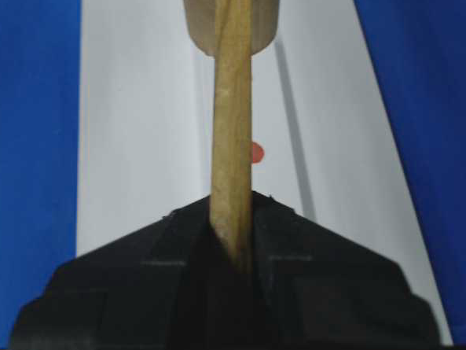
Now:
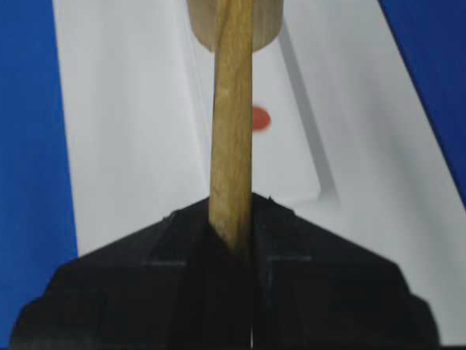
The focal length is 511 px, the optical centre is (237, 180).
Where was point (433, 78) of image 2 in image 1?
[437, 205]
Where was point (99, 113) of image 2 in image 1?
[111, 208]
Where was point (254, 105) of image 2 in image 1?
hidden
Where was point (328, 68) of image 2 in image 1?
[338, 184]
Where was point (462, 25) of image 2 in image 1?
out of view
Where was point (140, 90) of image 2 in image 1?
[154, 187]
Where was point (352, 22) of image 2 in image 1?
[365, 139]
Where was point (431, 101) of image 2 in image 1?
[433, 228]
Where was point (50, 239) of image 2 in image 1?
hidden
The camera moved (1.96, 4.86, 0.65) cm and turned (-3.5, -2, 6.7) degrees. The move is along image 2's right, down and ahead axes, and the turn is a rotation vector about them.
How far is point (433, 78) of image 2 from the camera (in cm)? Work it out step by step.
In image 1: (437, 205)
Lens distortion: small
Without the rotation = (437, 205) rotated by (3.5, 2, -6.7) degrees = (458, 149)
Parallax in y = 149 - 78 = 71 px
Pixels from centre = 149 - 180 = -31 px
Depth = (focal length * move down - pixels from centre * move ahead) / parallax = (511 * 4.86 - (-31) * 0.65) / 71 = (2483.46 - (-20.15)) / 71 = 2503.61 / 71 = 35.3 cm
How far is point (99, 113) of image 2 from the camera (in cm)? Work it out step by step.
In image 1: (111, 208)
Lens distortion: small
Without the rotation = (111, 208) rotated by (3.5, 2, -6.7) degrees = (132, 190)
Parallax in y = 190 - 113 = 77 px
Pixels from centre = 190 - 180 = 10 px
Depth = (focal length * move down - pixels from centre * move ahead) / parallax = (511 * 4.86 - 10 * 0.65) / 77 = (2483.46 - 6.5) / 77 = 2476.96 / 77 = 32.2 cm
